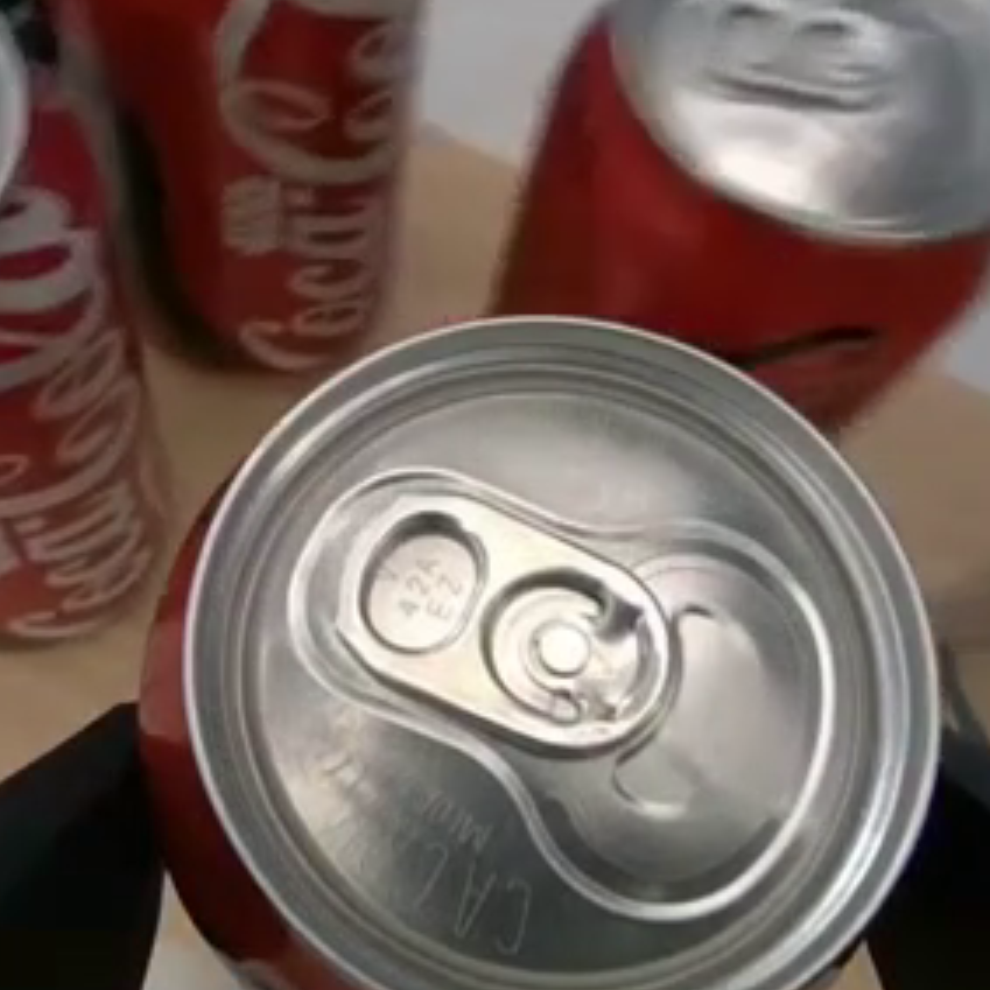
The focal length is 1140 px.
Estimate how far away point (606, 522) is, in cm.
8.8
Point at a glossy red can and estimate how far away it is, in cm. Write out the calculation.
Location: (526, 977)
Edge pixels: (234, 477), (841, 962)
Apparent size = sqrt((841 - 234)^2 + (962 - 477)^2) = 777 px
Physical size: about 5.6 cm
Depth = focal length * physical size / apparent size = 1140 * 5.6 / 777 = 8.2 cm
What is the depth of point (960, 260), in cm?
13.7
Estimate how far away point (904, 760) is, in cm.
8.2
